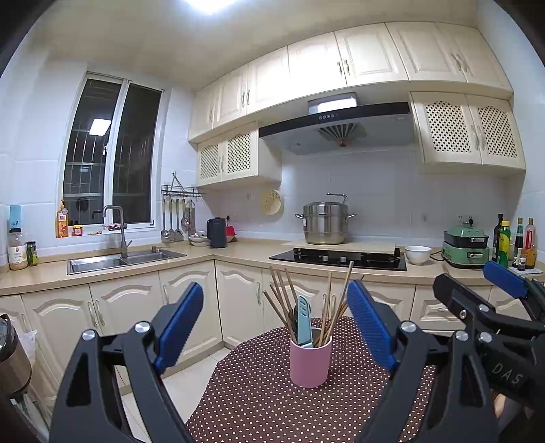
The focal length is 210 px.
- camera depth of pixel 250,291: 1211 mm
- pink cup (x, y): 310,361
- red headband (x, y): Can't see any red headband
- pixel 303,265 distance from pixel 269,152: 951 mm
